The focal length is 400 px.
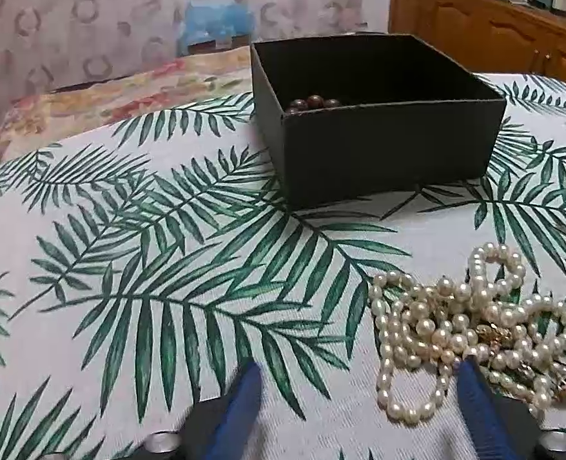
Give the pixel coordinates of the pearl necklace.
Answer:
(465, 329)

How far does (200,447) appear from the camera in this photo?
0.076m

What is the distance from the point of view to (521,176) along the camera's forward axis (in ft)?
0.745

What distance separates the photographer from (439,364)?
0.137 m

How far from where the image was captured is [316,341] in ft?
0.502

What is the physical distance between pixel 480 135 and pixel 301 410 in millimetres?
173

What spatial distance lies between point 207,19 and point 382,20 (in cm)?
98.7

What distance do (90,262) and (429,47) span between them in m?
0.262

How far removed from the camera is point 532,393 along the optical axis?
120mm

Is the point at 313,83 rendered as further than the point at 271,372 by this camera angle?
Yes

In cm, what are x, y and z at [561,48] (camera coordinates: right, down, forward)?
(91.8, -66.7, 102.0)

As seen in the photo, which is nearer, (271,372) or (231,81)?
(271,372)

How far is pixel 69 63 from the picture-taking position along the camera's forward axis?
5.535 feet

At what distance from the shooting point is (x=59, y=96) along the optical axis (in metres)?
1.164

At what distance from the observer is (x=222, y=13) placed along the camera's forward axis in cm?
176.8

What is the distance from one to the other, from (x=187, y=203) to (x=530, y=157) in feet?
0.774

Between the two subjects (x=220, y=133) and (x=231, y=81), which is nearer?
(x=220, y=133)

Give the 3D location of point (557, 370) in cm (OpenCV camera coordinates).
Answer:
(11.0, 5.6, 12.5)
